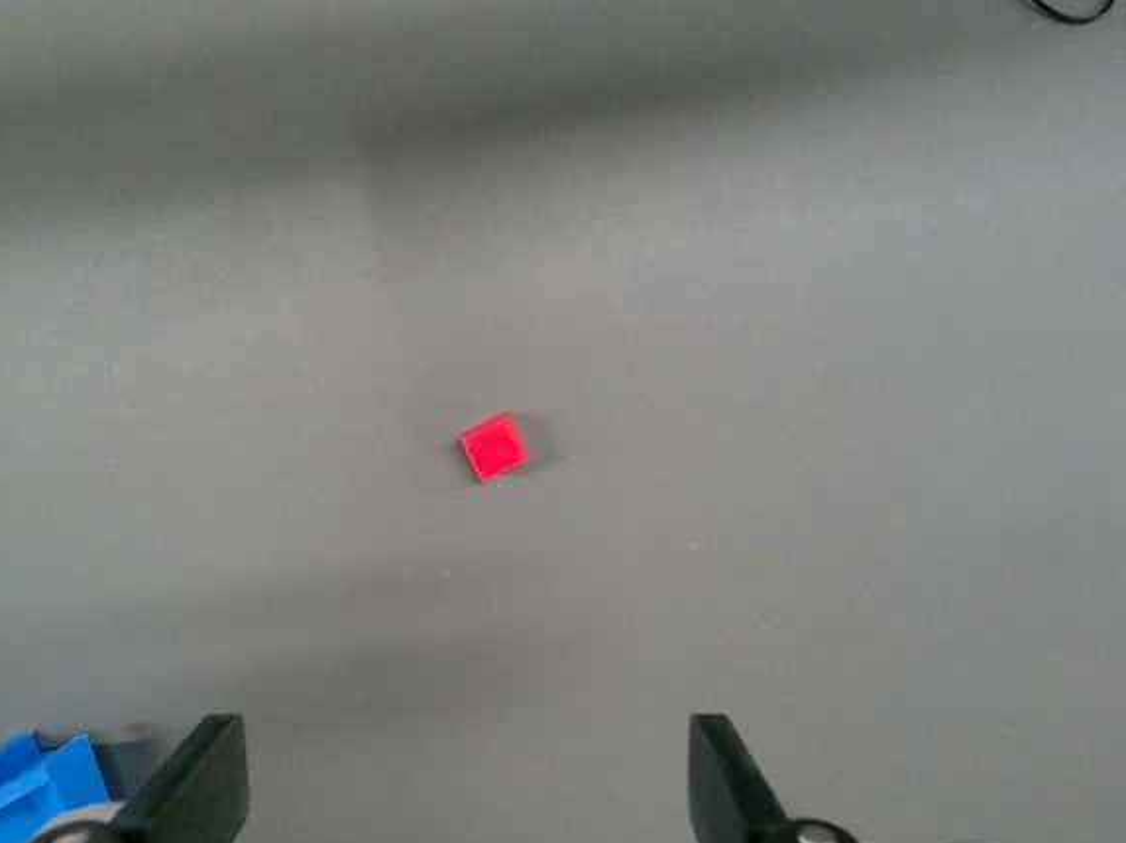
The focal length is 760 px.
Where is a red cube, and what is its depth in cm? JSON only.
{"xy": [496, 445], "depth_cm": 56.0}
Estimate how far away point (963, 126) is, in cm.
52.2
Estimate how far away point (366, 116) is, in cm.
53.1
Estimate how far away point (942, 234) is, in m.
0.54
